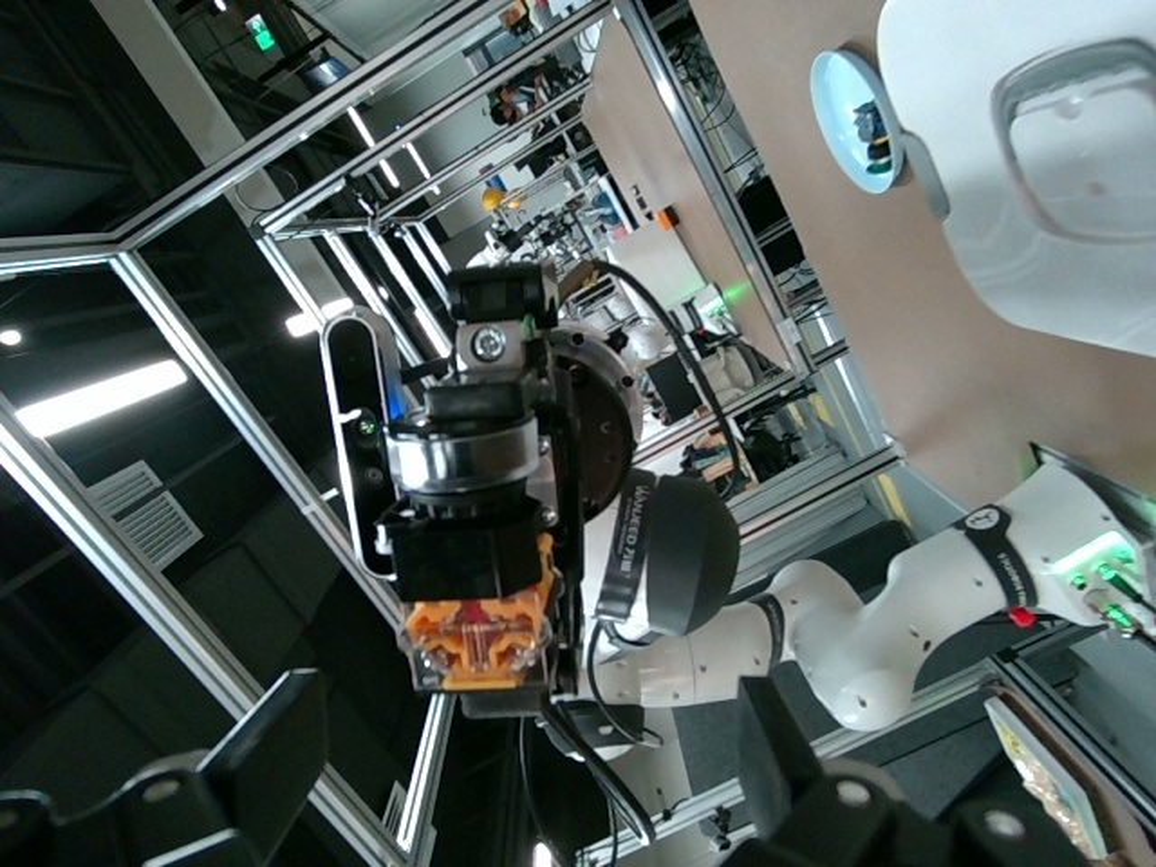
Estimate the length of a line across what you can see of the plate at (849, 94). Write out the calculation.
True size ≈ 18.0 cm
Edge pixels: (830, 52), (885, 191)
Size in pixels = sqrt((885 - 830)^2 + (191 - 52)^2) = 149 px
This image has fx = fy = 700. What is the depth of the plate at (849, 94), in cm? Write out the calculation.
Depth = focal length * true size / size in pixels = 700 * 18.0 / 149 = 84.6 cm
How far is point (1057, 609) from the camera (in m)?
0.821
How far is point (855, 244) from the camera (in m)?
1.140
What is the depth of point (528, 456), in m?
0.149
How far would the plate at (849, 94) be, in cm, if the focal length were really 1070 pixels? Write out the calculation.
Depth = focal length * true size / size in pixels = 1070 * 18.0 / 149 = 129.3 cm
